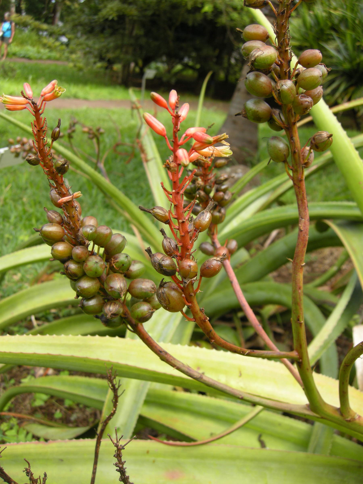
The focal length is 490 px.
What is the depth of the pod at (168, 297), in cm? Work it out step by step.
Endpoints: (170, 281), (170, 312)
True size ≈ 2.6 cm
Apparent size = 312 - 281 = 31 px
Distance from the camera = focal length * true size / apparent size = 490 * 2.6 / 31 = 41.1 cm
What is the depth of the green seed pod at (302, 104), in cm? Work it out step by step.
Endpoints: (302, 93), (302, 115)
True size ≈ 1.9 cm
Apparent size = 115 - 93 = 22 px
Distance from the camera = focal length * true size / apparent size = 490 * 1.9 / 22 = 42.3 cm
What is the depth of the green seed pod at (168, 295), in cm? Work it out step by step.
Endpoints: (170, 281), (170, 312)
True size ≈ 2.6 cm
Apparent size = 312 - 281 = 31 px
Distance from the camera = focal length * true size / apparent size = 490 * 2.6 / 31 = 41.1 cm
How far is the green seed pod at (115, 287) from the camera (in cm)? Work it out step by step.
Endpoints: (115, 273), (115, 298)
True size ≈ 2.3 cm
Apparent size = 298 - 273 = 25 px
Distance from the camera = focal length * true size / apparent size = 490 * 2.3 / 25 = 45.1 cm
